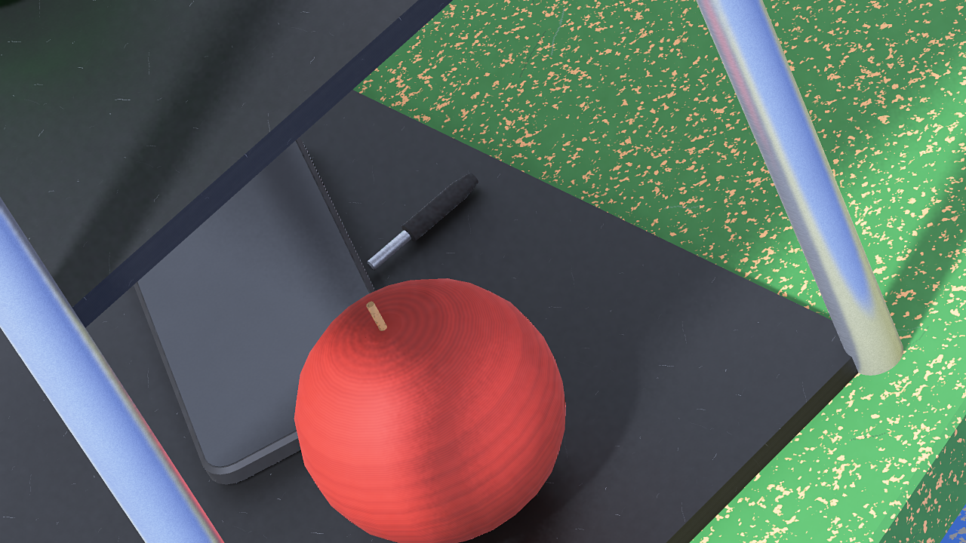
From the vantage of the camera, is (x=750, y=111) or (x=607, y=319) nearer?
(x=750, y=111)

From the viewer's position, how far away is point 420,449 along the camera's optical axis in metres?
0.916

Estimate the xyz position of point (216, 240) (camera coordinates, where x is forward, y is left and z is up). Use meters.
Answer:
(1.104, 0.094, 0.011)

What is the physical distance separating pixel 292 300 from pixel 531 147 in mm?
104

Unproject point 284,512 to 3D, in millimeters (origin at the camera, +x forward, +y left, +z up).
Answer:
(1005, 63, -77)

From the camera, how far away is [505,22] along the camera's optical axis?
1.159 meters

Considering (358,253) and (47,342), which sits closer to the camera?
(47,342)

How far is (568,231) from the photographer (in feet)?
3.448

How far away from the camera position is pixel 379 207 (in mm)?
1097

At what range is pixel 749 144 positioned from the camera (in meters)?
1.060

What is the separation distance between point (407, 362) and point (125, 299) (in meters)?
0.220

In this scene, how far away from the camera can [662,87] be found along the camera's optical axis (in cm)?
109.8

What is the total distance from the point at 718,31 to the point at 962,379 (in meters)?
0.147

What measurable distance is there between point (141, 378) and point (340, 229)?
0.085m

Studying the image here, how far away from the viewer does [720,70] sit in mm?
1094

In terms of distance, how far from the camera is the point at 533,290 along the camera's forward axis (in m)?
1.036

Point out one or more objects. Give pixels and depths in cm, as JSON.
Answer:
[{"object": "phone", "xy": [251, 312], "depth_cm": 106.9}]

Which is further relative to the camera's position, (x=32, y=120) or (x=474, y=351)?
(x=474, y=351)
